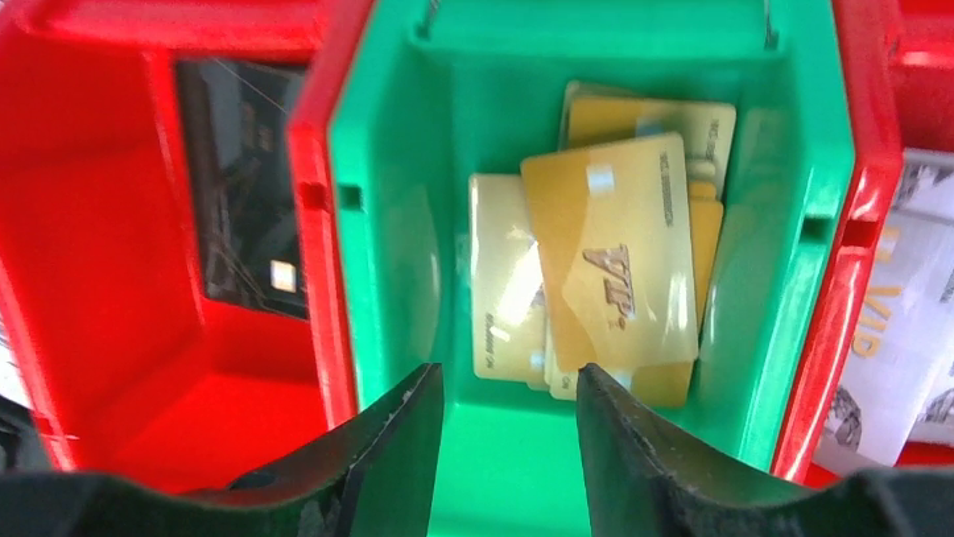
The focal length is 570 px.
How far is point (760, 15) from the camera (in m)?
0.147
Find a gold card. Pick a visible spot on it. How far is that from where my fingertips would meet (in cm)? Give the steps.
Where the fingertips would meet: at (507, 375), depth ≈ 14.9 cm
Gold card: at (507, 297), depth ≈ 22.3 cm
Ahead = object depth − fingertip depth = 22.3 − 14.9 = 7.4 cm
Right of the fingertips ≈ -0.1 cm
Down from the fingertips ≈ -2.1 cm
Straight-line distance = √(ahead² + right² + down²) = √(7.4² + (-0.1)² + (-2.1)²) = 7.7 cm
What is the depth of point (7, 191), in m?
0.172
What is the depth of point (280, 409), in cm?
25.2
